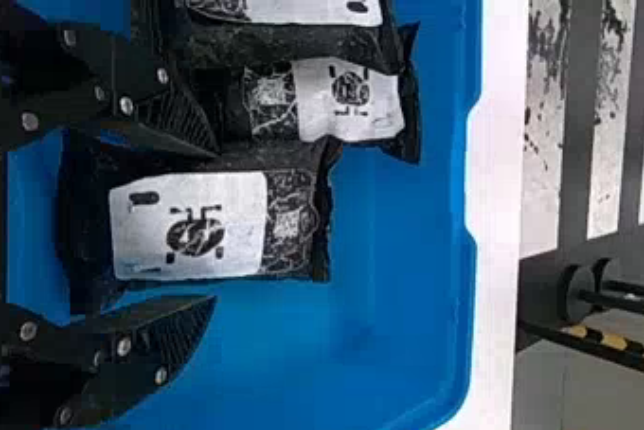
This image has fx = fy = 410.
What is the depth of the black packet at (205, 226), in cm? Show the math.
Actual size ≈ 12.5 cm
Edges: (58, 222), (328, 230)
Size in the image = sqrt((328 - 58)^2 + (230 - 222)^2) = 270 px
Distance from the camera = focal length * actual size / size in the image = 410 * 12.5 / 270 = 19.0 cm
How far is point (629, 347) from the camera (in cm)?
201.2
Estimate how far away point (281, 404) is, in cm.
24.8
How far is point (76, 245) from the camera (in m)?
0.179
